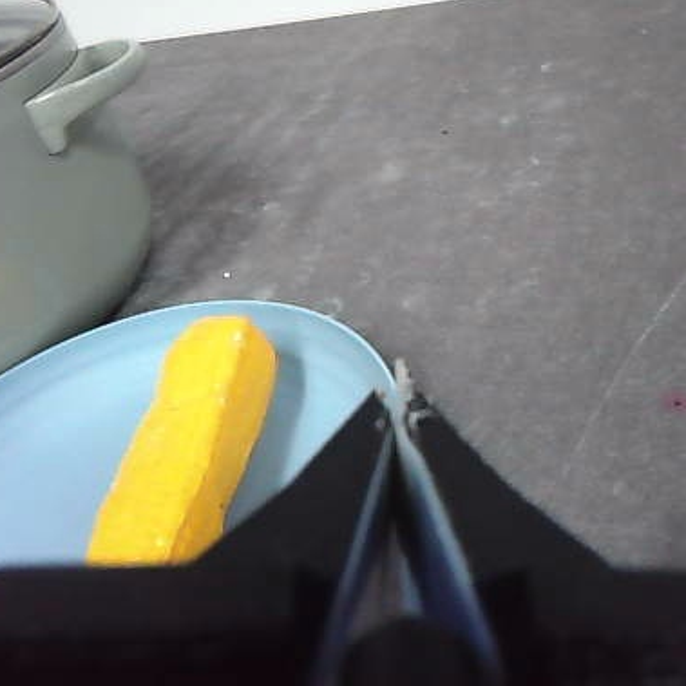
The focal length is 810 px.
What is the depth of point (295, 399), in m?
0.324
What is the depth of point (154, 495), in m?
0.250
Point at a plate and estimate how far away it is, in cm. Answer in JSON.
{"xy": [4, 491], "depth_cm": 31.2}
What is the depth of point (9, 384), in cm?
33.8
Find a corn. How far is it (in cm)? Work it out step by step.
Location: (192, 444)
Edges: (137, 427), (245, 473)
Apparent size = sqrt((245 - 137)**2 + (473 - 427)**2) = 117 px
Actual size ~ 4.0 cm
Distance from the camera = focal length * actual size / apparent size = 810 * 4.0 / 117 = 27.7 cm
